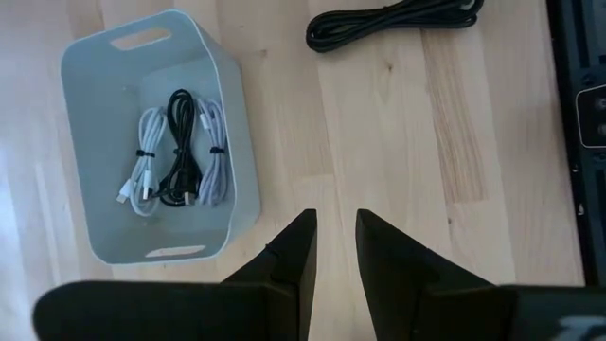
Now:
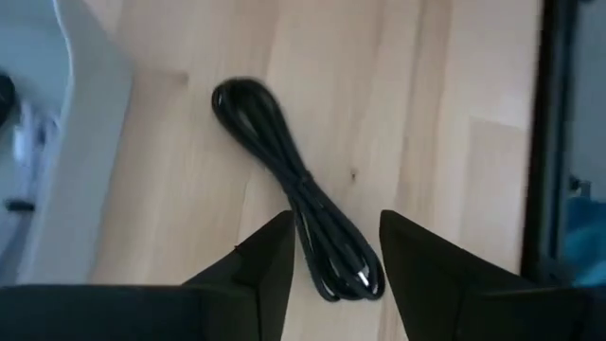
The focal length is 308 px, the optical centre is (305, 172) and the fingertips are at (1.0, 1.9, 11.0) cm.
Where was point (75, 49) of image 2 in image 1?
[214, 57]
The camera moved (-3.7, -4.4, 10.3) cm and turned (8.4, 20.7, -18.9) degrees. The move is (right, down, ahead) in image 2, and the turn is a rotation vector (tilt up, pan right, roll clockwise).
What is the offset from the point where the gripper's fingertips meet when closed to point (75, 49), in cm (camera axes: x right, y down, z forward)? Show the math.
Same point in image 1: (214, 57)
Lens distortion: small
Without the rotation = (214, 57) rotated by (-8.4, -20.7, 18.9) degrees = (127, 47)
Disparity in x = 127 - 75 = 52 px
Pixels from centre = 127 - 305 = -178 px
Depth = (focal length * move right - pixels from centre * move ahead) / disparity = (308 * (-3.7) - (-178) * 10.3) / 52 = (-1139.6 - (-1833.4)) / 52 = 693.8 / 52 = 13.3 cm
Right of the camera ~ -10.1 cm
Down from the camera ~ -5.4 cm
Offset = (right, down, depth) - fingertips = (-10.1, -5.4, 13.3) - (1.0, 1.9, 11.0) = (-11.1, -7.3, 2.3) cm
Between the fingers? no
